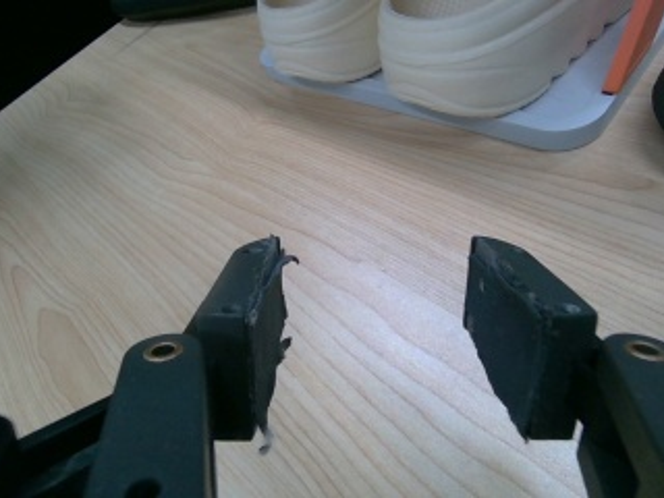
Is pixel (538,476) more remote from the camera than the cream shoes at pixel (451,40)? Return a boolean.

false

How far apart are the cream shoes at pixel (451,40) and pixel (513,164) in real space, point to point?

65 mm

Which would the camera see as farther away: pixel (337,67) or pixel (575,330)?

pixel (337,67)

